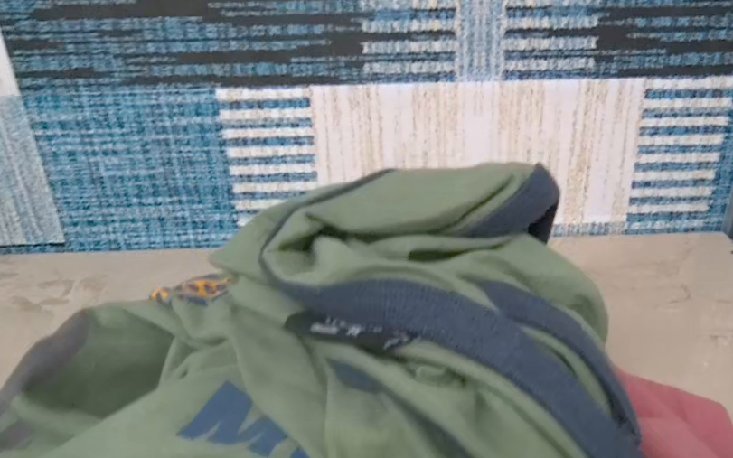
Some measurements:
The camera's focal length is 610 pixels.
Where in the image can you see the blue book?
Not in this picture.
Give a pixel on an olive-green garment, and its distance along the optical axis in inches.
[398, 421], 6.7 inches
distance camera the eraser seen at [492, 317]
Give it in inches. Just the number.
No eraser in view.
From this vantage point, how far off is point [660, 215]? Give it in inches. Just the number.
19.6
